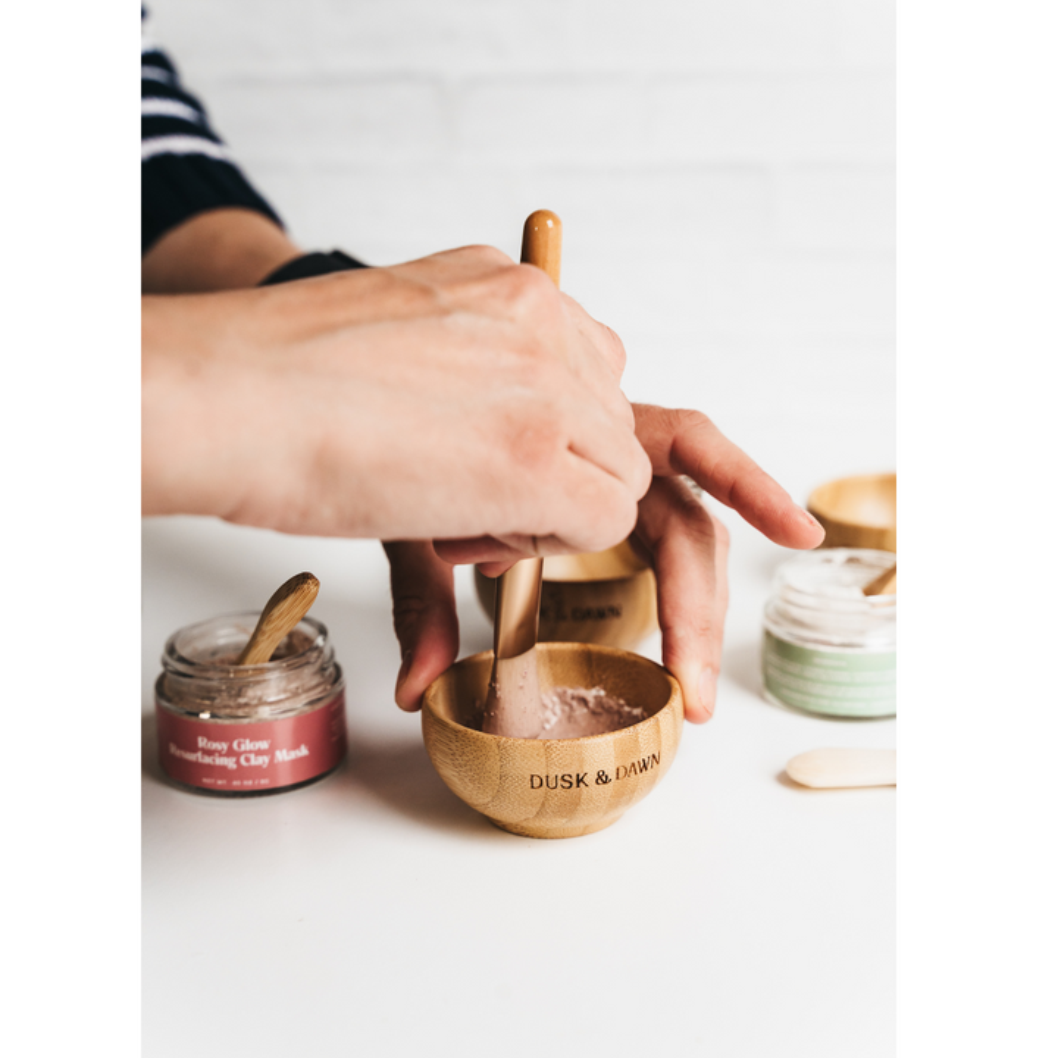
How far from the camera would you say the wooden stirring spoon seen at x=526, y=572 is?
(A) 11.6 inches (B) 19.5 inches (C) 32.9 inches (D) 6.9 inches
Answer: (B) 19.5 inches
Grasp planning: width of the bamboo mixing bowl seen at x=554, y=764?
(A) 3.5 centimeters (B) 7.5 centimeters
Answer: (B) 7.5 centimeters
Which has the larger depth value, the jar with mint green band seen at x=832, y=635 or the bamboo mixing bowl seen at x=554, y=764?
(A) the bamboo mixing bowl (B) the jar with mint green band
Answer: (B) the jar with mint green band
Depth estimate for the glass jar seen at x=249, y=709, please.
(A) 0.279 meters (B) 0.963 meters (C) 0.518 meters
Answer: (C) 0.518 meters
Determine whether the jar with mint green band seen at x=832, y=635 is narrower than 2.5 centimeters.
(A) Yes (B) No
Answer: (B) No
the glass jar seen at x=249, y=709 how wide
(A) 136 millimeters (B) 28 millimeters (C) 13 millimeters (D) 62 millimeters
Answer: (D) 62 millimeters
